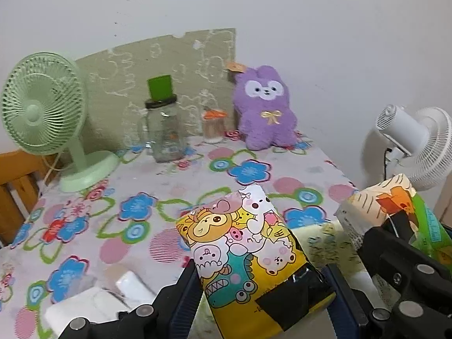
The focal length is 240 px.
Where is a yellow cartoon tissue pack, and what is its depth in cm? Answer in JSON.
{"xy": [259, 281], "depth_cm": 9.5}
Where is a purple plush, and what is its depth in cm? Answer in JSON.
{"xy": [268, 120], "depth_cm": 50.5}
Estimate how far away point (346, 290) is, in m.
0.089
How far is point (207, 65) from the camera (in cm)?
52.0
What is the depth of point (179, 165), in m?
0.488
